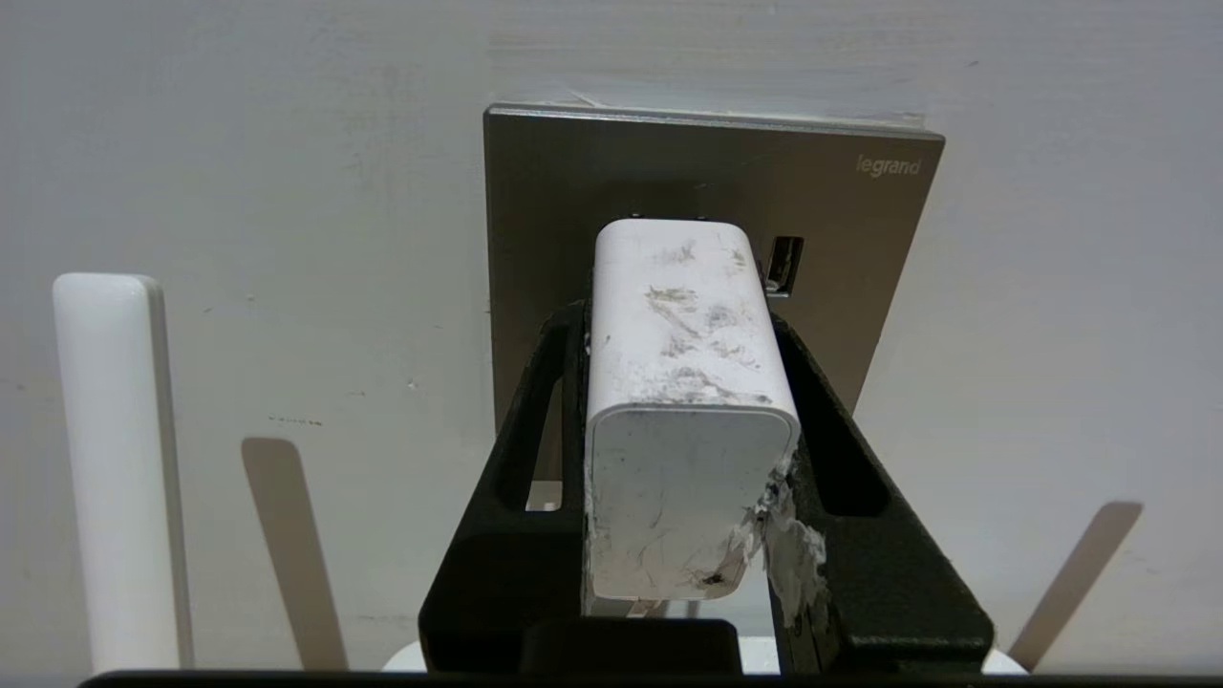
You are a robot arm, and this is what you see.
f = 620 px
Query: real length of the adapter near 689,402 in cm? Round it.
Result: 7
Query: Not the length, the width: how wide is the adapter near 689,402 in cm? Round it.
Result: 3
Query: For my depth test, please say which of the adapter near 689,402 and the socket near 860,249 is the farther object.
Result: socket
